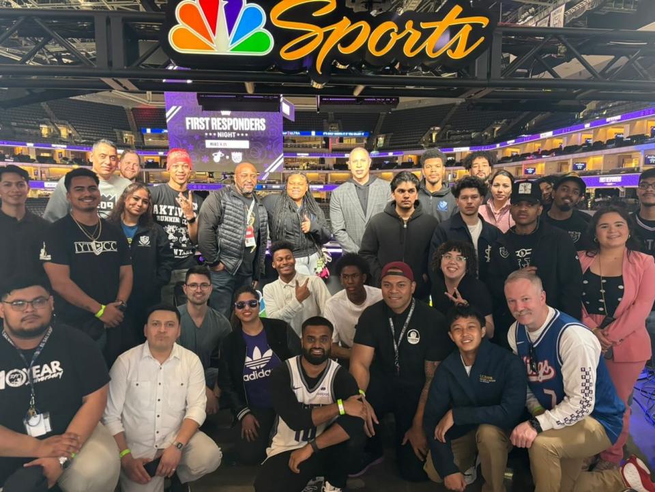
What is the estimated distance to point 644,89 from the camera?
358 cm

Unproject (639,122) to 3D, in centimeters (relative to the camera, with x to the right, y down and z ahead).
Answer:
(807, -319, 948)

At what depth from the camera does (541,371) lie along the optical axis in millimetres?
2193

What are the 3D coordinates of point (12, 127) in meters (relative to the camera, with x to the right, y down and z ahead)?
(-12.78, -4.79, 14.88)

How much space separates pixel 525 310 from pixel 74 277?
9.54ft

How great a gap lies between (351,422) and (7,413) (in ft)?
5.93

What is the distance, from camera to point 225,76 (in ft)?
10.4

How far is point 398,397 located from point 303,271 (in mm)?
1434

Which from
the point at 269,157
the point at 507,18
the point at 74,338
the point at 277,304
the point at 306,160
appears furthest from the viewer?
the point at 306,160

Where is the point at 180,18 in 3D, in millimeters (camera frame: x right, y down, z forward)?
(-1161, -1799, 2893)

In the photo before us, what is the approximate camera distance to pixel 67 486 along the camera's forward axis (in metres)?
1.93

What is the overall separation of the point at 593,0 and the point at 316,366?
467 inches

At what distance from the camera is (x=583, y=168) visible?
11.0 metres

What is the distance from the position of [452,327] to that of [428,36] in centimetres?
239

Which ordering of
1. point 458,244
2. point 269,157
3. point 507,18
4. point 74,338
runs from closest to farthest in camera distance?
point 74,338, point 458,244, point 269,157, point 507,18

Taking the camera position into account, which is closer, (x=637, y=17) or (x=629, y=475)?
(x=629, y=475)

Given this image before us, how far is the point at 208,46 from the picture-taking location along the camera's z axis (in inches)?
117

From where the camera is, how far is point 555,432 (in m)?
2.08

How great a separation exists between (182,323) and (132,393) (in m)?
0.64

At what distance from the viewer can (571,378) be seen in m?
2.07

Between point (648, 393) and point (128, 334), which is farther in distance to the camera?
point (648, 393)

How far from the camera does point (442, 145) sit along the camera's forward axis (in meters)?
17.3

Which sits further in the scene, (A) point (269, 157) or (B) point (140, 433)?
(A) point (269, 157)
